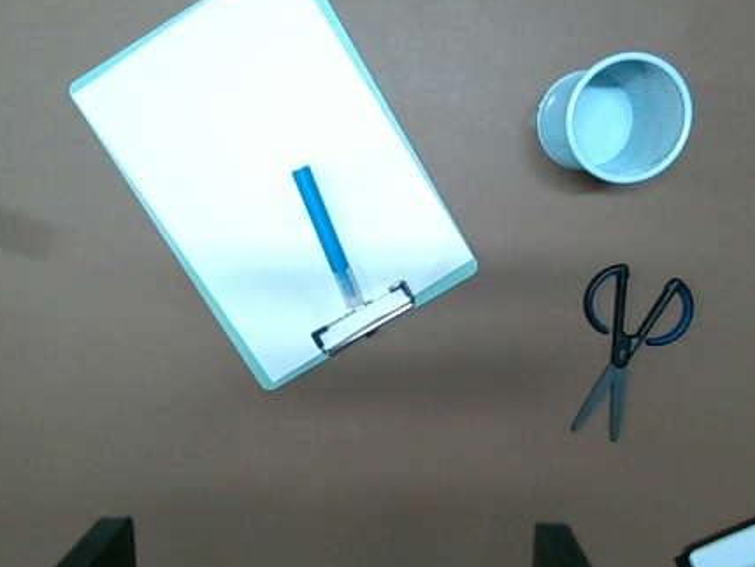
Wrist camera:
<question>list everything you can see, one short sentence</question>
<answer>There's a clipboard with white paper, a blue pen or marker, a light mesh cup, black-handled scissors, two dark gripper tips and a partly visible white object with a black edge.</answer>
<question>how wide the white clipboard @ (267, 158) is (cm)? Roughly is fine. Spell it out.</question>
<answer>twenty-two centimetres</answer>
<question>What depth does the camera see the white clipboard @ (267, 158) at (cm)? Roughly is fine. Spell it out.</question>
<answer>fifty-seven centimetres</answer>
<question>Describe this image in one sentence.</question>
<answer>A downward view of a brown surface with a few stationery items spread out on it and dark gripper tips at the bottom edge.</answer>
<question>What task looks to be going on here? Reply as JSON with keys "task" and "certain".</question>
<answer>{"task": "possibly picking up or tidying desk items, but nothing is being grasped yet", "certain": false}</answer>
